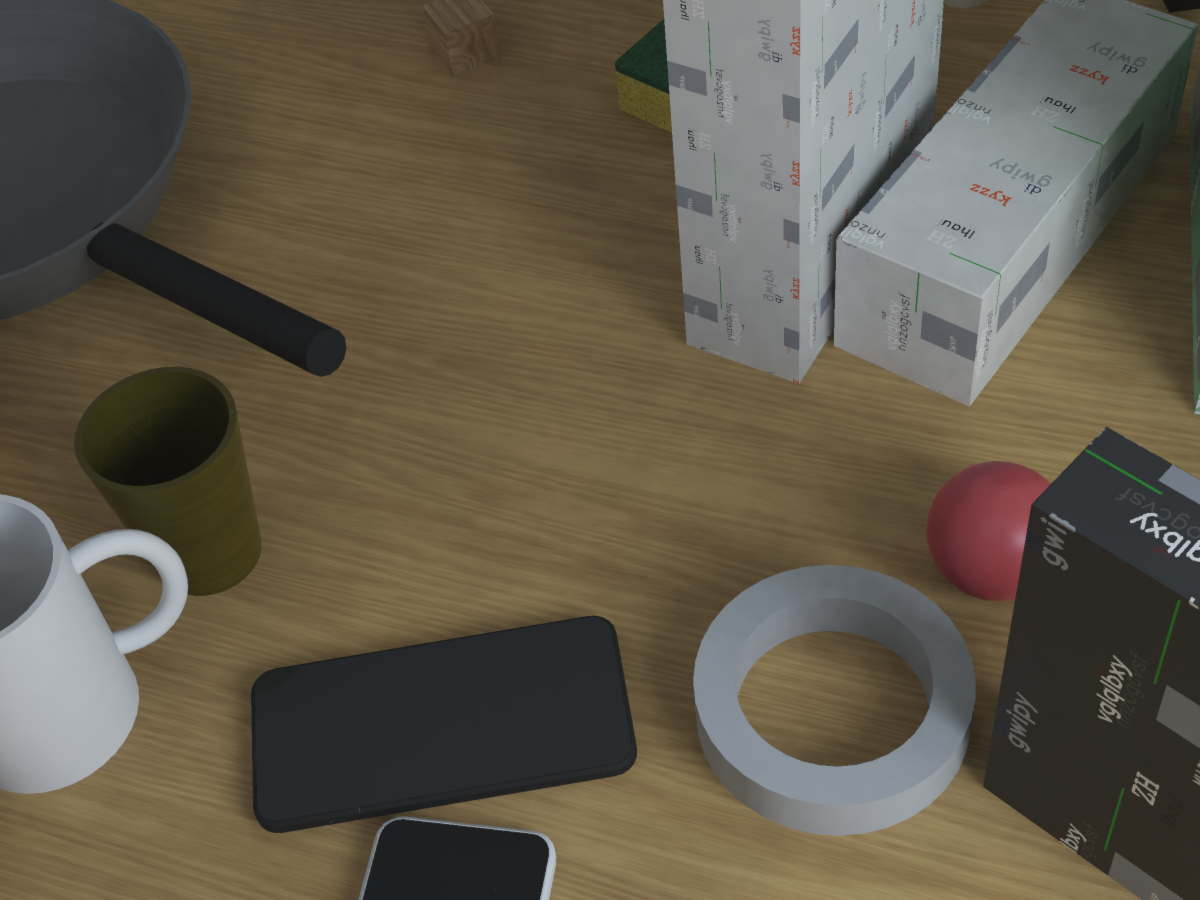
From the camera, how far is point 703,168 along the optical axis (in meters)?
0.736

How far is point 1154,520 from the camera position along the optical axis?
1.727 feet

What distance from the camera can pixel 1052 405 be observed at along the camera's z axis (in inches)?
31.03

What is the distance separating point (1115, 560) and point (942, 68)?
48.2 centimetres

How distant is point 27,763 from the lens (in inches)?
27.10

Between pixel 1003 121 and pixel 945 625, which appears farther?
pixel 1003 121

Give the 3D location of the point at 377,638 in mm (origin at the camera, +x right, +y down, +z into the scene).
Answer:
(-93, 79, 739)

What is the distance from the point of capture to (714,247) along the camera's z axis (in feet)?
2.522

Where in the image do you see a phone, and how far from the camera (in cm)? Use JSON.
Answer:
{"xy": [439, 724], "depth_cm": 70.1}

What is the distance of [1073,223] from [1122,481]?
0.972 feet

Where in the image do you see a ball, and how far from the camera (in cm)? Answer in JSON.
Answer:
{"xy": [983, 527], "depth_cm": 68.7}

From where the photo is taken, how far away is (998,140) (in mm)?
797

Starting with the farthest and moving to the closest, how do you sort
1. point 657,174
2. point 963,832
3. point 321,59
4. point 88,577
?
point 321,59 > point 657,174 > point 88,577 > point 963,832

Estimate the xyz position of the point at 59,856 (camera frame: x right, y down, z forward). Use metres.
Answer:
(-0.211, 0.159, 0.687)

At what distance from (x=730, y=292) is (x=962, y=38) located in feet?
0.877

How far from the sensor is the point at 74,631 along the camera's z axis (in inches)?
26.17

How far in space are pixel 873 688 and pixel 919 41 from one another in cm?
29.4

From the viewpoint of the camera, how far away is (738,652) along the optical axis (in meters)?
0.692

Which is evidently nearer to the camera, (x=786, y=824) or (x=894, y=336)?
(x=786, y=824)
